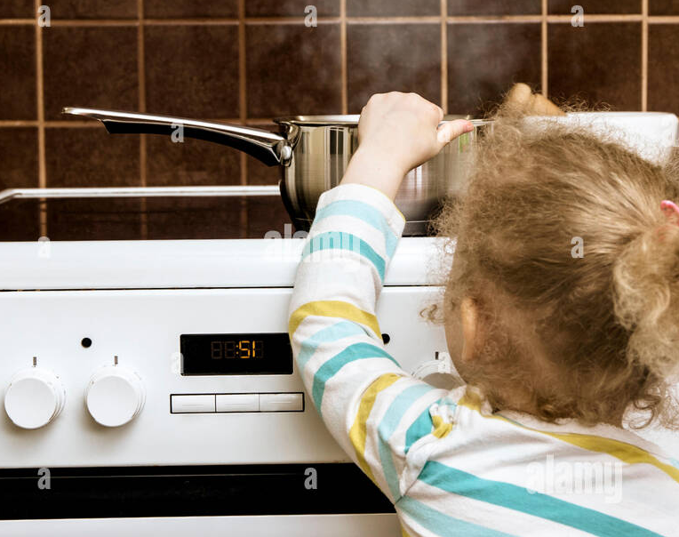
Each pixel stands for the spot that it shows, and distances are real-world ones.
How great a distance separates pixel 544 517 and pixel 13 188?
1.08 metres

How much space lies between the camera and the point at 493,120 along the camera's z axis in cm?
103

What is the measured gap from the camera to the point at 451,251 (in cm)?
94

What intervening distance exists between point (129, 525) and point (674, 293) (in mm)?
498

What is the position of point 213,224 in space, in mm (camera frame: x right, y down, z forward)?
(-130, -46, 1210)

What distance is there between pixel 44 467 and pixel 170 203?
0.53 meters

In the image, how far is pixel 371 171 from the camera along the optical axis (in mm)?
968

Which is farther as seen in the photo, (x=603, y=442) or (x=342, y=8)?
(x=342, y=8)

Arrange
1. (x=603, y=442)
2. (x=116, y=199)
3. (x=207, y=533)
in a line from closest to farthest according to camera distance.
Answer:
1. (x=603, y=442)
2. (x=207, y=533)
3. (x=116, y=199)

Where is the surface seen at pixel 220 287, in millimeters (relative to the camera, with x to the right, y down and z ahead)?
(-100, 16, 985)

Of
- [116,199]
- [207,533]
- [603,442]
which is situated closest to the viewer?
[603,442]

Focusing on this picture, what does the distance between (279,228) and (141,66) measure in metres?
0.58

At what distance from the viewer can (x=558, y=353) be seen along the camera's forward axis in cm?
80

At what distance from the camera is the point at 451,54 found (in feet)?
5.45

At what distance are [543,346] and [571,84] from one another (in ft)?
3.05

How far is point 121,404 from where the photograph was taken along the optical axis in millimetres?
959

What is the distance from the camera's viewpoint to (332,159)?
107 centimetres

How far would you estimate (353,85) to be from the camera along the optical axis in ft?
5.44

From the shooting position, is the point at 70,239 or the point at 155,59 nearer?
the point at 70,239

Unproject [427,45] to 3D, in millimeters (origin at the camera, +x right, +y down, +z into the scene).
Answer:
(124, -314, 1661)

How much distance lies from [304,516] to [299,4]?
883mm

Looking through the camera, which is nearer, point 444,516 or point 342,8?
point 444,516

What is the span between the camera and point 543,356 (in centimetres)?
81
